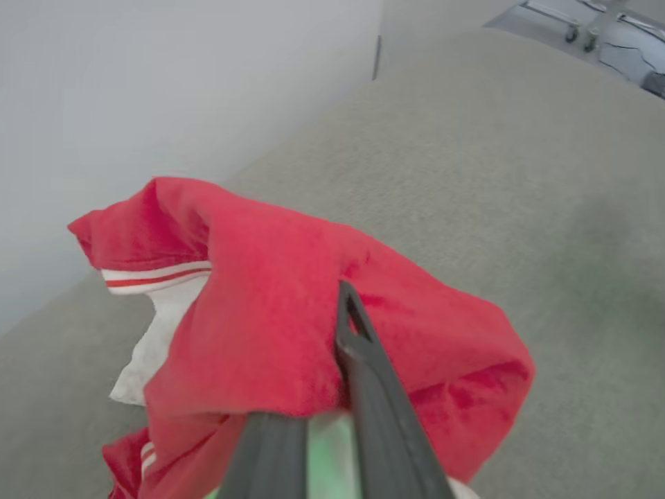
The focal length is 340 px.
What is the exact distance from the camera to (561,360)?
25.3cm

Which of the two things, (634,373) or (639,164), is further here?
(639,164)

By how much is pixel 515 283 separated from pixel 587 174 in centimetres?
17.2

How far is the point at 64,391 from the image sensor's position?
248 millimetres

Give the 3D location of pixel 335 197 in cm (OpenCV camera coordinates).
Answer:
(0.3, -5.2, 34.2)

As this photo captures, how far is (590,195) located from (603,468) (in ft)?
0.794

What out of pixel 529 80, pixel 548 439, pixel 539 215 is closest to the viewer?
pixel 548 439

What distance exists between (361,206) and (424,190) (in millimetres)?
67

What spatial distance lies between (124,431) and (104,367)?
52 mm

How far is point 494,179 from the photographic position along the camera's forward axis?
1.150 feet

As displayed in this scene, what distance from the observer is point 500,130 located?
393 mm

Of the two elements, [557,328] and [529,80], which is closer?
[557,328]

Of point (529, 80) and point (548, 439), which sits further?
point (529, 80)

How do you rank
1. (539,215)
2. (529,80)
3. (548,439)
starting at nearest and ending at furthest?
(548,439), (539,215), (529,80)

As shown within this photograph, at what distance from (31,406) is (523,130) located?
1.747 feet

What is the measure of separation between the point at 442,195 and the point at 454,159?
0.180 feet

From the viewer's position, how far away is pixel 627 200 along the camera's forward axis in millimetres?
336

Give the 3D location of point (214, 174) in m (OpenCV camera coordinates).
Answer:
(-0.154, -0.098, 0.439)

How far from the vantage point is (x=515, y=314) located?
0.270 meters

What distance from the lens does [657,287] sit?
28.8cm

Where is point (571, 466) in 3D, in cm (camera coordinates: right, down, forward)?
(15.5, 14.2, 22.2)

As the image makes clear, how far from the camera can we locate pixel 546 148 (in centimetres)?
37.6

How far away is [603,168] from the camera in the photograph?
1.181 ft
